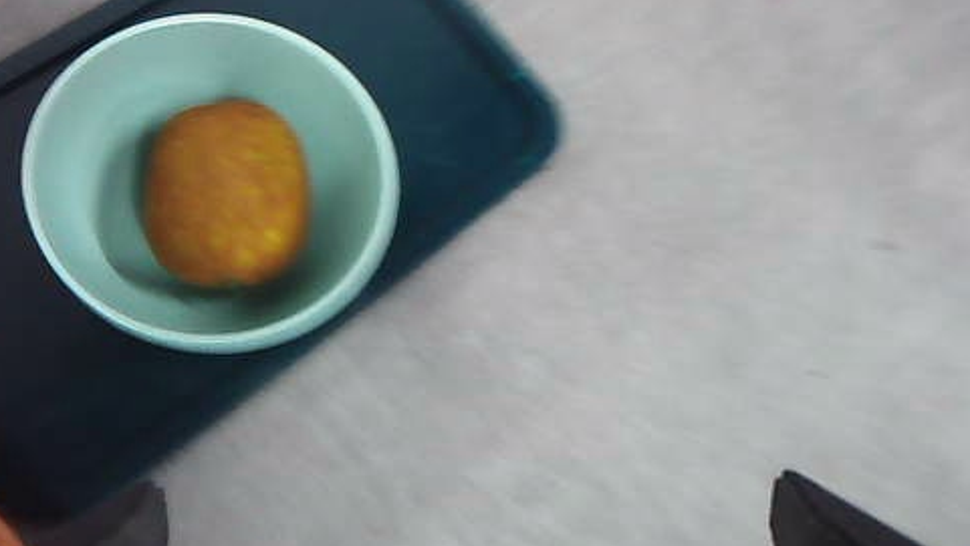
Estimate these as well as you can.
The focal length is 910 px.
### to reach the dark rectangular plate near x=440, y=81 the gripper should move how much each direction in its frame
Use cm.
Move 1.6 cm to the left, 1.3 cm up and 30.7 cm forward.

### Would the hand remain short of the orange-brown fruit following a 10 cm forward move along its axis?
yes

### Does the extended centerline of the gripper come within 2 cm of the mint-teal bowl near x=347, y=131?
no

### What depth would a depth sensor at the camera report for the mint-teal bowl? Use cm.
It's roughly 34.4 cm from the lens.

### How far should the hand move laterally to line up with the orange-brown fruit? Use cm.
8.8 cm to the left to line up with the orange-brown fruit.

